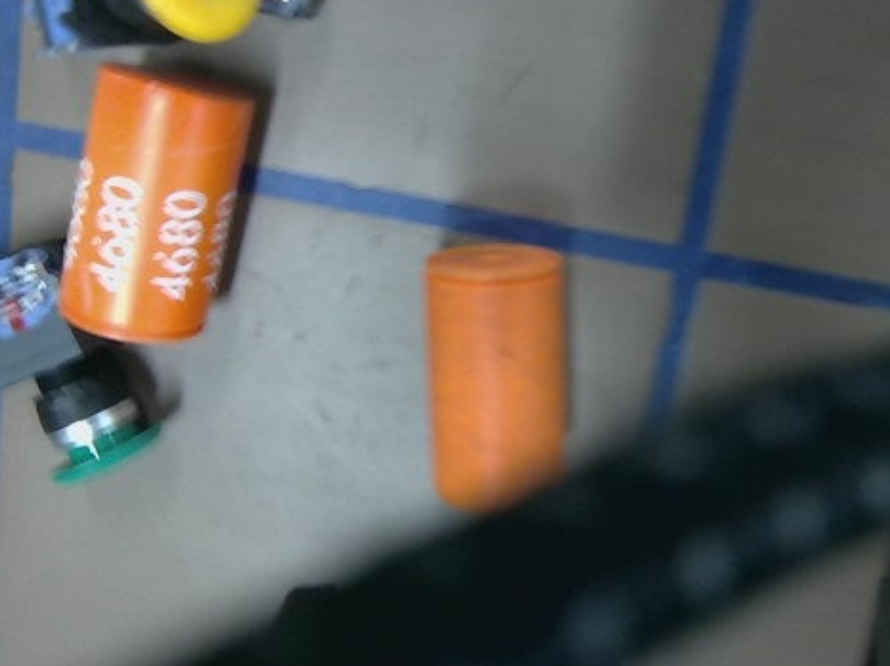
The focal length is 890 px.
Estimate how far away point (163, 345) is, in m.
0.324
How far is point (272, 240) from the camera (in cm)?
31.6
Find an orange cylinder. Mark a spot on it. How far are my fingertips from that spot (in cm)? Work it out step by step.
Where the fingertips would meet: pixel (600, 601), depth ≈ 16.0 cm
Orange cylinder: pixel (157, 178), depth ≈ 26.7 cm
Ahead = object depth - fingertip depth = 26.7 - 16.0 = 10.7 cm
Right of the fingertips ≈ -12.5 cm
Down from the fingertips ≈ -8.9 cm
Straight-line distance = sqrt(ahead^2 + right^2 + down^2) = sqrt(10.7^2 + (-12.5)^2 + (-8.9)^2) = 18.7 cm
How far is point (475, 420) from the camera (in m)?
0.293
